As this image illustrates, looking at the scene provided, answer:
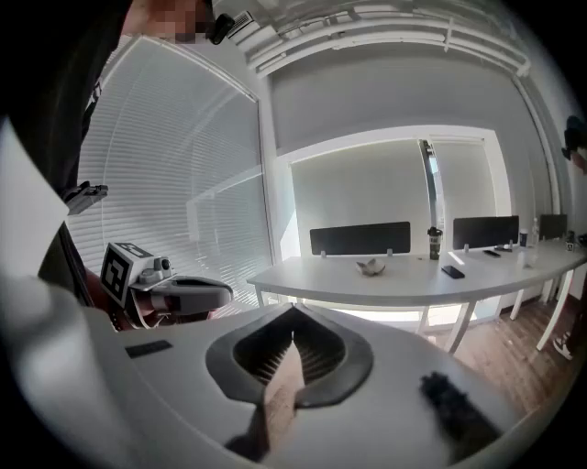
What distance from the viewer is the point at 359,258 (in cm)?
100.7

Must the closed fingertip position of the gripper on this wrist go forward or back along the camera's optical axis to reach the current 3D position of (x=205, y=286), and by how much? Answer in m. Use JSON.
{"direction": "forward", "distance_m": 0.058}

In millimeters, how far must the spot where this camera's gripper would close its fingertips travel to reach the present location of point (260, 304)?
891

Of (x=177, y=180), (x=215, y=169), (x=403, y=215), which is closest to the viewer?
(x=177, y=180)

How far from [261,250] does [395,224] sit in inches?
41.33

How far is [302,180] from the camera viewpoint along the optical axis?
1403mm

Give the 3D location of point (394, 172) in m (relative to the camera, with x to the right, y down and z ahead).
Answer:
(0.895, -0.552, 1.024)

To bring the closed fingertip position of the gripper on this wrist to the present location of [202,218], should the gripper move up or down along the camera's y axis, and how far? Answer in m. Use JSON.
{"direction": "up", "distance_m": 0.138}

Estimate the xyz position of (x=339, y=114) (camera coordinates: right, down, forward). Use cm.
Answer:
(42.6, -115.0, 104.2)

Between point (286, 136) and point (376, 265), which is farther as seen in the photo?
point (286, 136)

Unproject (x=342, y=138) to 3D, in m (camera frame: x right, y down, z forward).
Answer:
(0.425, -0.856, 1.061)

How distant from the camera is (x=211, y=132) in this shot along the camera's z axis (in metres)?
0.702

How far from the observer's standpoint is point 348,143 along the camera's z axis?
44.26 inches

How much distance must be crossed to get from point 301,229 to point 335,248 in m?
0.453

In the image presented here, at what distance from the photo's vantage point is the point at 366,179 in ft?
3.743

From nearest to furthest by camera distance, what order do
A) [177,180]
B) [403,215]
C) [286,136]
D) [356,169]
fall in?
[177,180], [403,215], [356,169], [286,136]

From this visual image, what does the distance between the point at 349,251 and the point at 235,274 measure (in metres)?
0.884

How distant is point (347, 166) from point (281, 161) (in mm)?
680

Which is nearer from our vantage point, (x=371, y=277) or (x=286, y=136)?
(x=371, y=277)

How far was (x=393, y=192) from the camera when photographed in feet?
3.443

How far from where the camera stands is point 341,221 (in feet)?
4.178

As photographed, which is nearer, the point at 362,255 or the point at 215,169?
the point at 215,169

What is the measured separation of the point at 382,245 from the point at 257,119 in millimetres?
1583

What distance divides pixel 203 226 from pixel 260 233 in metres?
0.462

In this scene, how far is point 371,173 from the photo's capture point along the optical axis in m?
1.113

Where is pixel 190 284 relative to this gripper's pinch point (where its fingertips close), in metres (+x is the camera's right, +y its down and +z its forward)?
(-0.151, 0.023, 0.065)

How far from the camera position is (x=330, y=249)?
1.162 m
